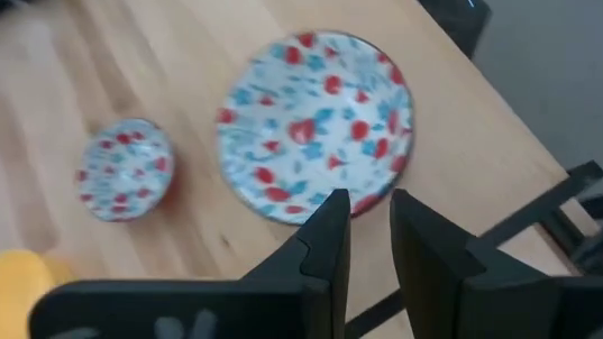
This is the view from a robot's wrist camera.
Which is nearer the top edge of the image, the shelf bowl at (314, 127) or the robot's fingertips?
the shelf bowl at (314, 127)
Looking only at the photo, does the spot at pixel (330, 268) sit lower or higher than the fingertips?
lower
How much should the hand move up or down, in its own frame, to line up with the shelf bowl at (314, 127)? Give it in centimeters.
down by 3.0
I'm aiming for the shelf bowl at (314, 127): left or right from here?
left
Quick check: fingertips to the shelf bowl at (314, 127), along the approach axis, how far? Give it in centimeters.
15.6
